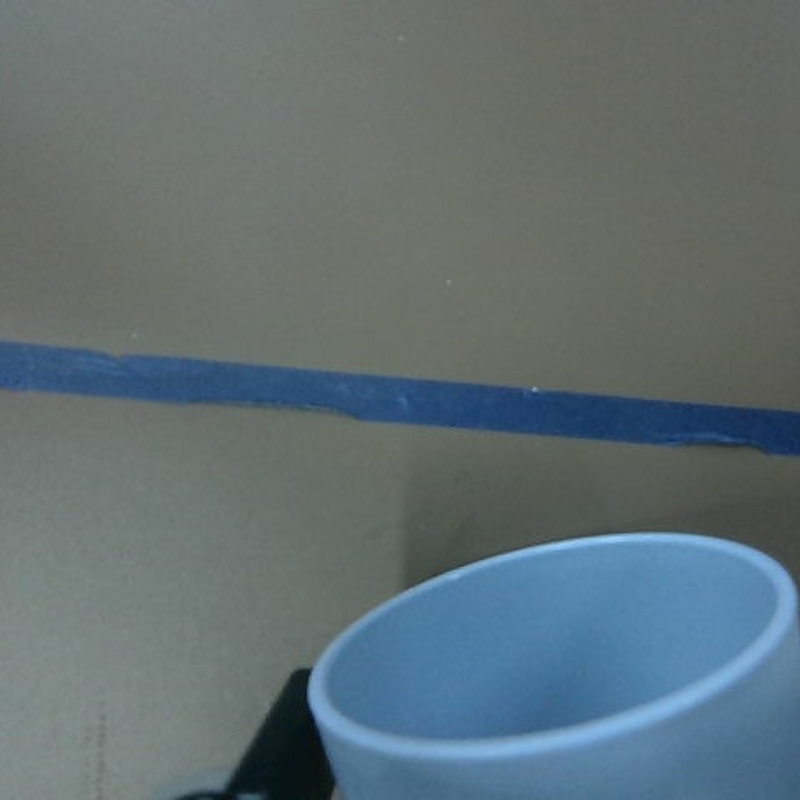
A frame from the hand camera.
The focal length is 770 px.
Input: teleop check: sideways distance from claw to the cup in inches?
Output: 0.4 in right
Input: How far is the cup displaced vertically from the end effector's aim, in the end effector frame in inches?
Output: 0.3 in up
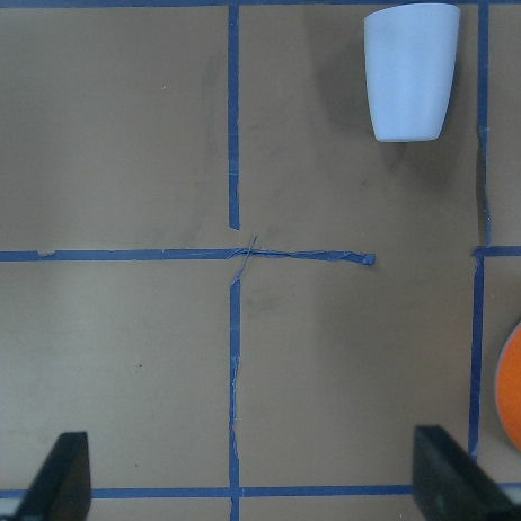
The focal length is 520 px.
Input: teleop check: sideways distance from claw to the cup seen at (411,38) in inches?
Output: 5.9 in right
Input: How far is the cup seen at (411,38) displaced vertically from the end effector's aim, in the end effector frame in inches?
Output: 8.0 in up
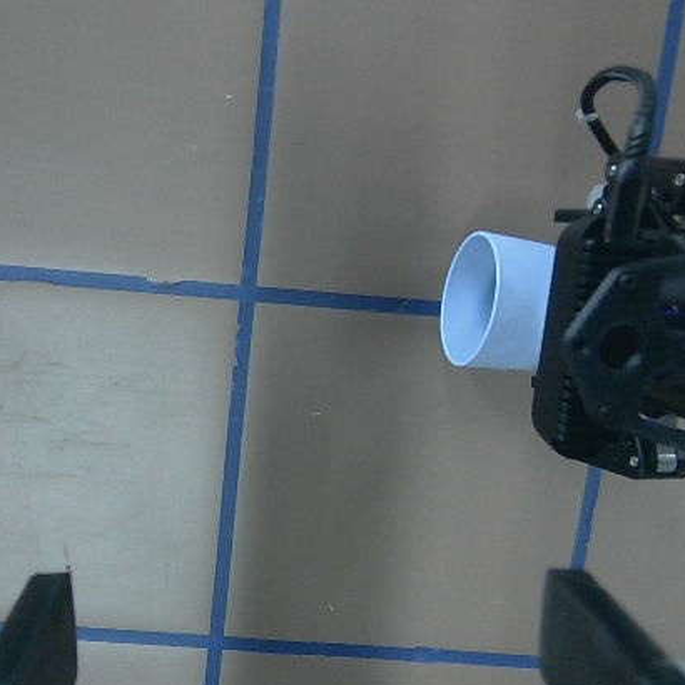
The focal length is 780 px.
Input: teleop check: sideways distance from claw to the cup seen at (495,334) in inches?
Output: 4.5 in right
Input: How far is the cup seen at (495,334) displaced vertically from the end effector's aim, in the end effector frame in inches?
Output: 0.7 in up
